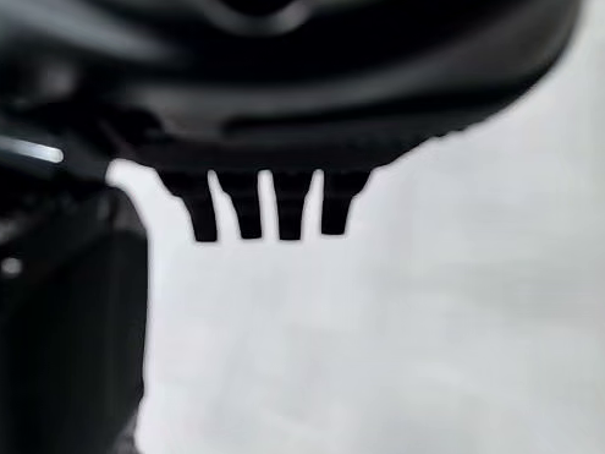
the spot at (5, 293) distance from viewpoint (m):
0.05
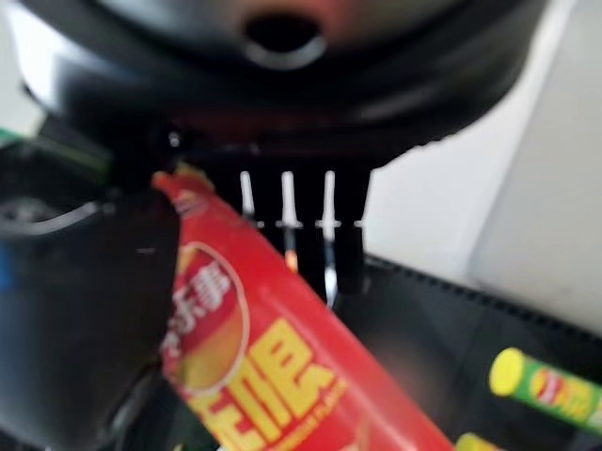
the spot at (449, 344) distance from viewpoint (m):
0.58
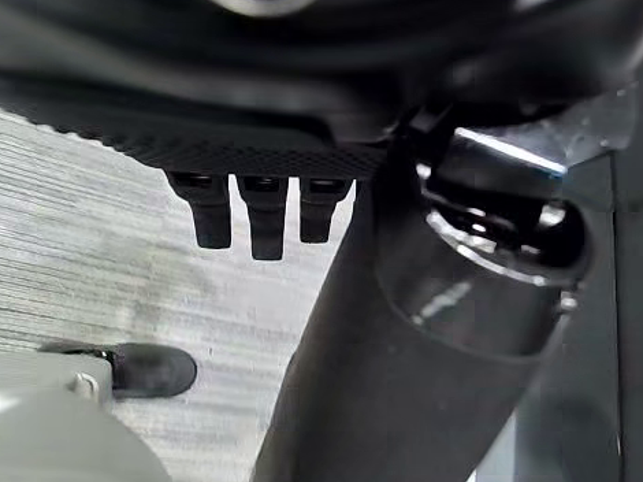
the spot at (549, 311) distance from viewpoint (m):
0.06
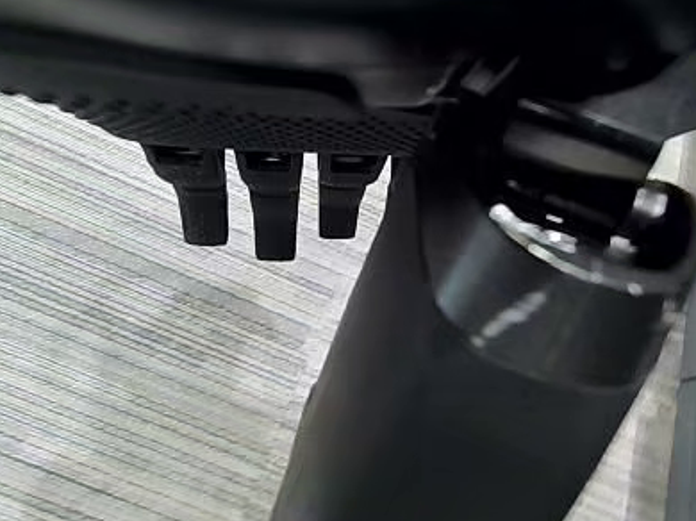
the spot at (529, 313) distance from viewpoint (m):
0.06
